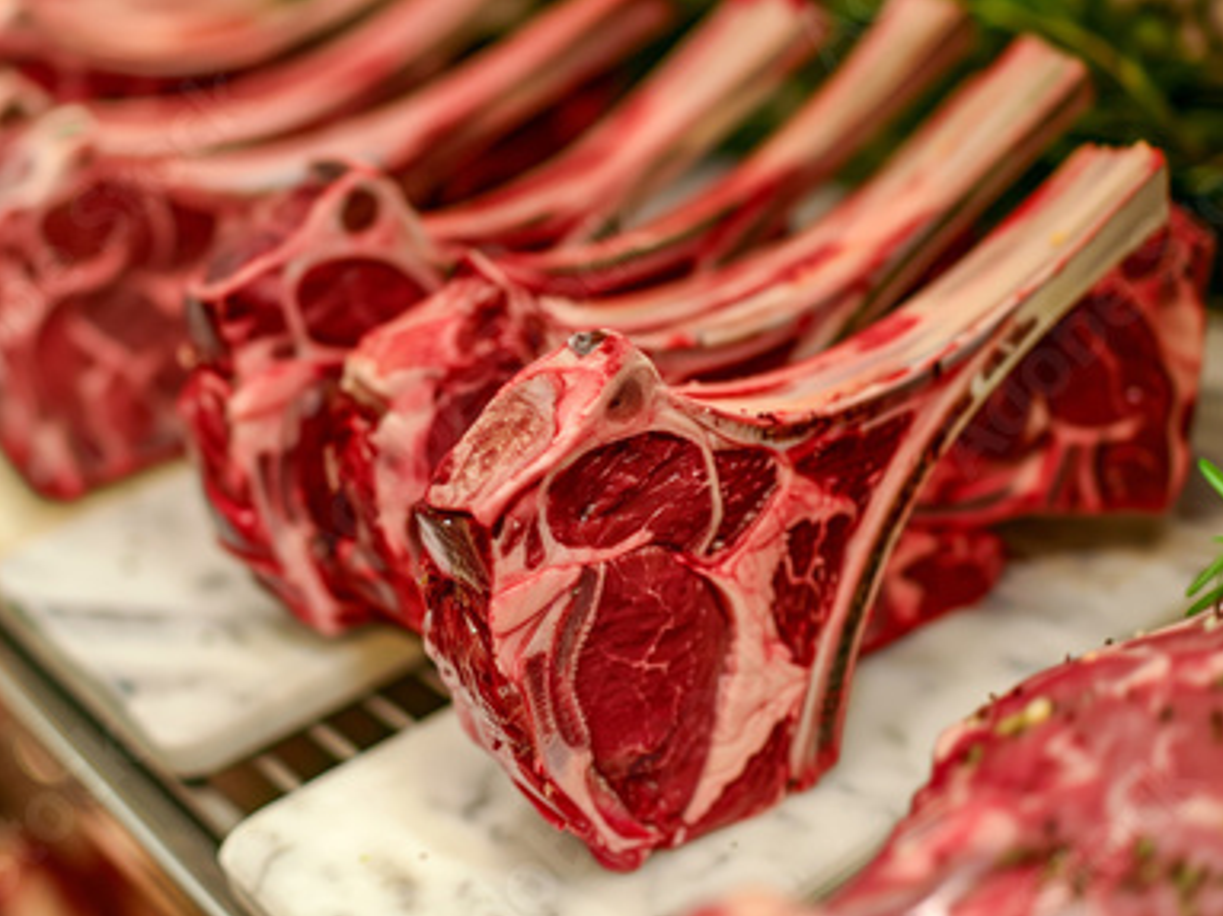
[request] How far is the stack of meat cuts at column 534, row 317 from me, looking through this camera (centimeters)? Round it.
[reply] Around 63 centimeters.
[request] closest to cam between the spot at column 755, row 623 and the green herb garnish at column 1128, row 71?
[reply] Closer: the spot at column 755, row 623
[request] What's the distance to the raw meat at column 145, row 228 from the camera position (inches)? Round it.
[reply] It's 30 inches away.
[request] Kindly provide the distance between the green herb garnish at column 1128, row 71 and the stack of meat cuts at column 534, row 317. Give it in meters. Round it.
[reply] Somewhere around 0.24 meters.
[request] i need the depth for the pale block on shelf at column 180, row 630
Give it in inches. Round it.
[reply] Looks like 28 inches.
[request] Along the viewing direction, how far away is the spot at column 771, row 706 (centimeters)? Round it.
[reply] It's 60 centimeters away.
